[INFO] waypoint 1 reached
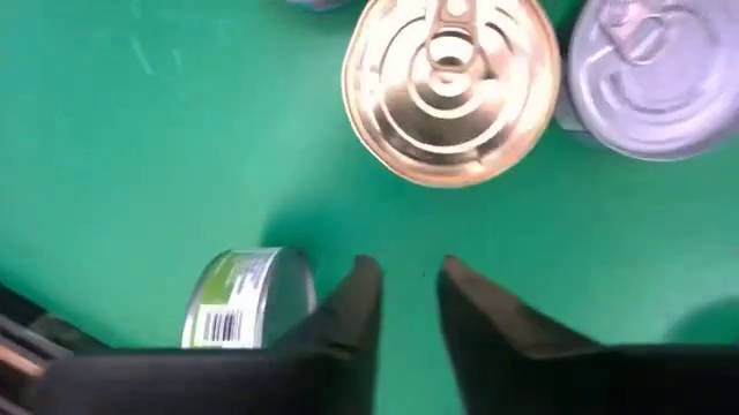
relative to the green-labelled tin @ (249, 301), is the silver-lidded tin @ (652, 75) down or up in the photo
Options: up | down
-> up
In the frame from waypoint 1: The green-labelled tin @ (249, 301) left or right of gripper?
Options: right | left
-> left
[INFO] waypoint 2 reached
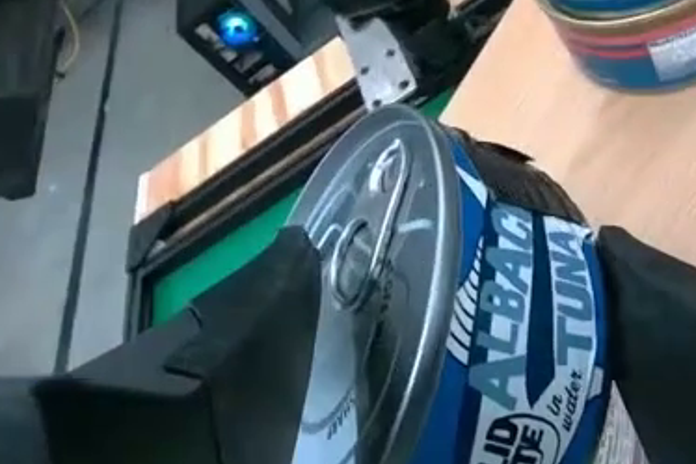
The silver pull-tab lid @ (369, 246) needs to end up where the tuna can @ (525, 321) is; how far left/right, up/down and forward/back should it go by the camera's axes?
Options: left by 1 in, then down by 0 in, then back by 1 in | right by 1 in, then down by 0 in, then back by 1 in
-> right by 1 in, then down by 0 in, then back by 1 in
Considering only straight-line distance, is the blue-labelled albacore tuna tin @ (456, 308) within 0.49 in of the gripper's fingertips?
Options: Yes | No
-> No
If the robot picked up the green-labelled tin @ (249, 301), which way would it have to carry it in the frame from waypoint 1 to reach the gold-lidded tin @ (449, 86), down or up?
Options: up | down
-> up
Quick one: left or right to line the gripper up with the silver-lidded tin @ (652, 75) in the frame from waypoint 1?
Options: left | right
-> right
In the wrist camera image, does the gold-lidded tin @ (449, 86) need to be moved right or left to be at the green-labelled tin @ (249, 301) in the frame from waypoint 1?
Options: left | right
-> left
